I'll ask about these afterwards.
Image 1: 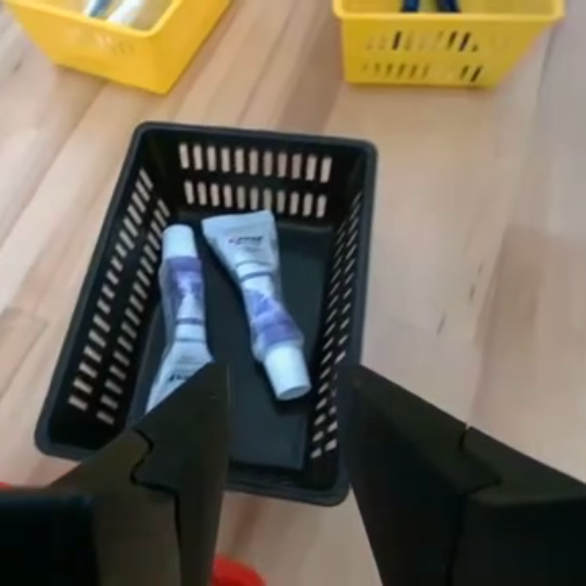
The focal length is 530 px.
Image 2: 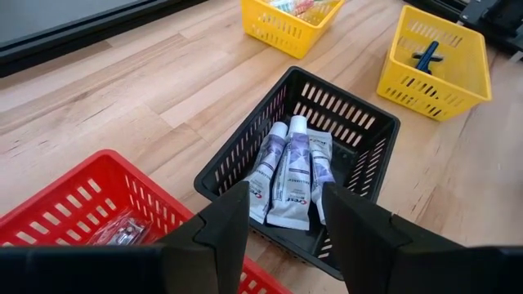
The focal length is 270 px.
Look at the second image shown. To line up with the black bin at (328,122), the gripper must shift right.
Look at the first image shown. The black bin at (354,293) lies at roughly 8.2 inches from the camera.
